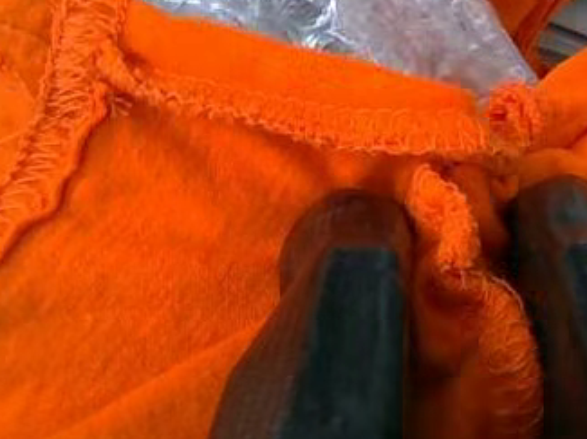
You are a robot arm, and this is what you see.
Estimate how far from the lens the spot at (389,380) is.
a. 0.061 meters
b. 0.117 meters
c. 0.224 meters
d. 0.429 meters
a
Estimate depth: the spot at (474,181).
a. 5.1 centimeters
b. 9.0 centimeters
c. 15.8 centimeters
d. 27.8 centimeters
b
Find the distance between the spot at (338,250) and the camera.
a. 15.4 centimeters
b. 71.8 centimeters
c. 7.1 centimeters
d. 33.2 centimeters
c
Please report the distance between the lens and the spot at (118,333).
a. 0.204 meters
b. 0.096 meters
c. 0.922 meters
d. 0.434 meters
b
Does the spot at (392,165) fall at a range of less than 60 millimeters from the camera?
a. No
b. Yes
a
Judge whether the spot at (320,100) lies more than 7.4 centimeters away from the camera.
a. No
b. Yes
b
